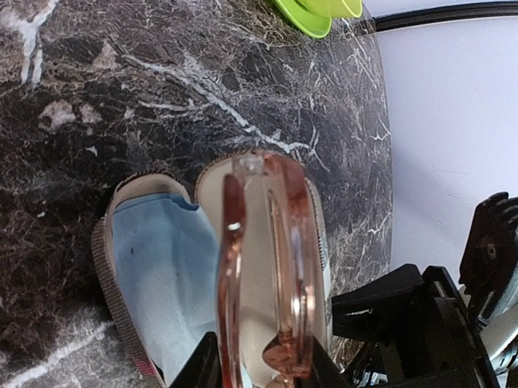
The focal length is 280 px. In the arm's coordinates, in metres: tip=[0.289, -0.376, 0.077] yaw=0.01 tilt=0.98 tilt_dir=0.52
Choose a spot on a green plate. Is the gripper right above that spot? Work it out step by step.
Green plate: at (316, 26)
Where the gripper would land: (172, 306)
Error right in the image ≈ 0.161 m
Error up in the image ≈ 0.227 m
Image right, in the arm's axes = (cos(yaw), sin(yaw)) = (cos(0.01), sin(0.01)) = (1.000, 0.010)
Image up, in the arm's axes = (-sin(yaw), cos(yaw)) = (-0.010, 1.000)
Move = error right · image right + error up · image up = 0.161 · (1.000, 0.010) + 0.227 · (-0.010, 1.000) = (0.159, 0.229) m
New position = tip + move = (0.289, -0.376) + (0.159, 0.229) = (0.448, -0.147) m
Distance to move = √(0.159² + 0.229²) = 0.279 m
Lined up (within 0.02 m)? 0.279 ≥ 0.02, so no
